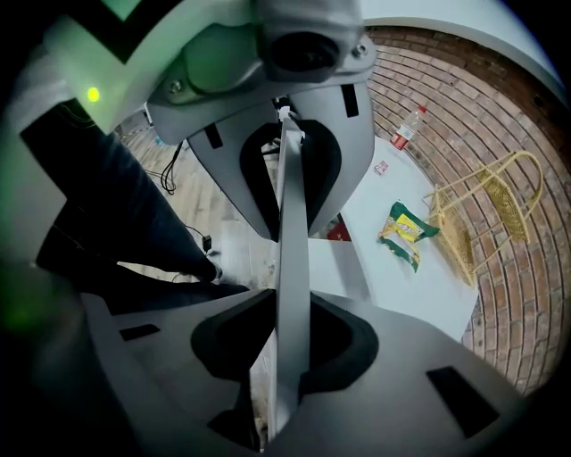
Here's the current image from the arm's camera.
Query: From this vantage point, how far off is the spot at (388,223), in metres?
Result: 0.216 m
Query: From the viewpoint of this shot, is the spot at (331,166) under 0.1 m away? True or false?
Result: true
Query: So how far is the spot at (172,195) from the spot at (386,271), in metres?
Result: 1.498 m
Query: Please tell me the depth of the spot at (391,189) as seen from the camera. In metres, please.
Result: 0.303 m
Query: The spot at (172,195) or the spot at (293,137), which one's closer?
Result: the spot at (293,137)
Query: From where this photo was taken, how far away is the spot at (364,198), in metres?
Result: 0.263 m
